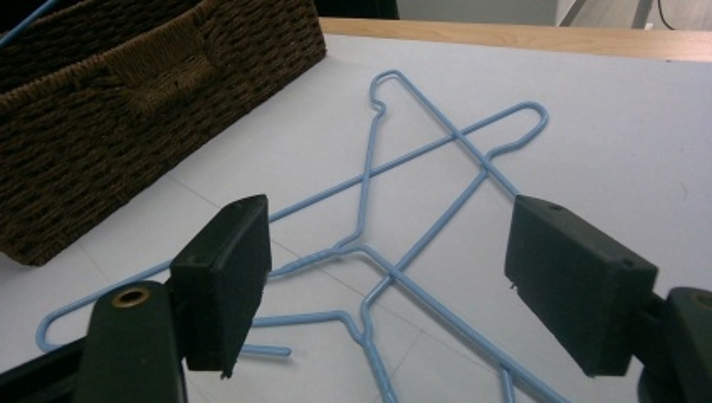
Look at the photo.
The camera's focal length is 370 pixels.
Along the camera's depth axis, how much farther is the point at (17, 269) than the point at (687, 185)? Use mm. 92 mm.
Along the camera's depth axis, how much farther is the point at (141, 205) than the point at (511, 323)? Use mm. 145 mm.
Along the camera's depth axis, how much farther is the point at (264, 299) than the point at (235, 209)? Use mm. 133 mm.
Looking at this photo, what's the depth of the point at (76, 160)? Use mm. It's 292 mm away.
Report the point-to-point distance between the point at (511, 323) and the point at (76, 160). Use mm. Straight line: 335 mm.
